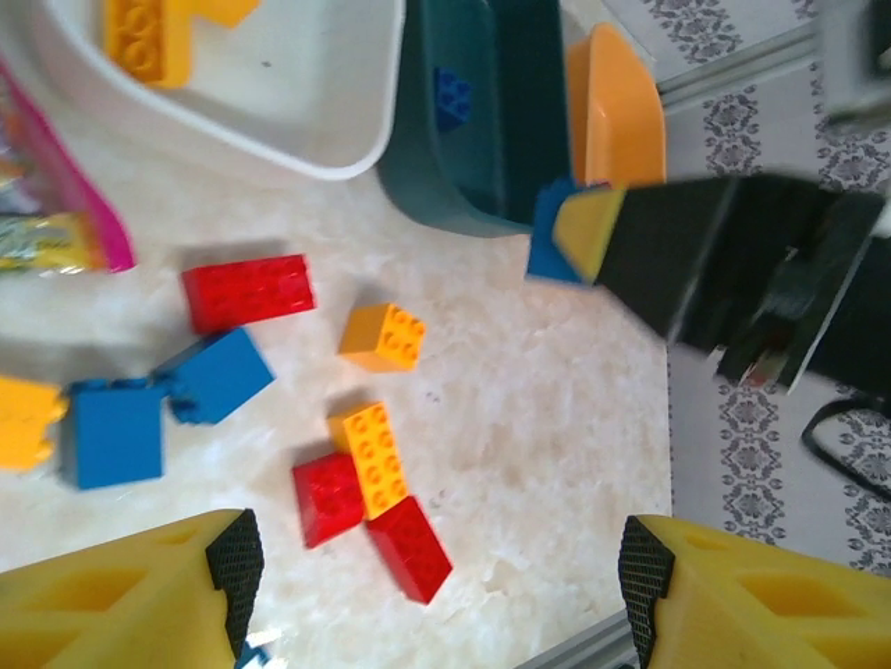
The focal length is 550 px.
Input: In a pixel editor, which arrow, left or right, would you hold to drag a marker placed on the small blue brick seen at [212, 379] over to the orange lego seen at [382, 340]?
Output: Right.
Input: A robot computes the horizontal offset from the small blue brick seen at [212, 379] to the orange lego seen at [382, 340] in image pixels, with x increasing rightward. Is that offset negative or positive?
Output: Positive.
